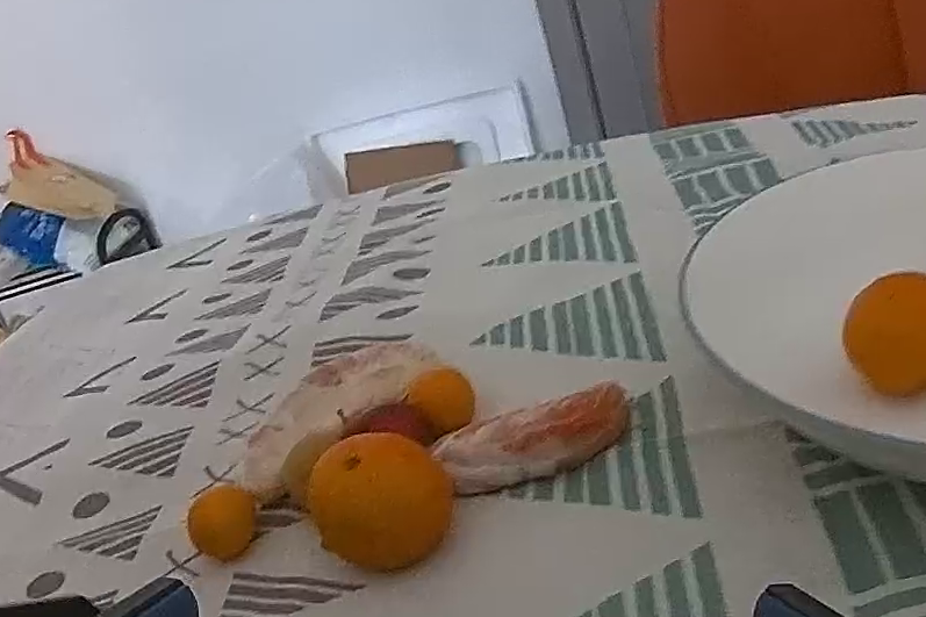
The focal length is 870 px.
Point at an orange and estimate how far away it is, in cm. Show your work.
Position in the image: (377, 486)
Edge pixels: (308, 501), (452, 501)
Span in pixels = 452 - 308 = 144 px
True span ≈ 4.2 cm
Distance from the camera = focal length · true span / span in pixels = 870 · 4.2 / 144 = 25.4 cm
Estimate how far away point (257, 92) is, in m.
1.77
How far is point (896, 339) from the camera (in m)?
0.24
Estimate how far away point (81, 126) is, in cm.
185.2
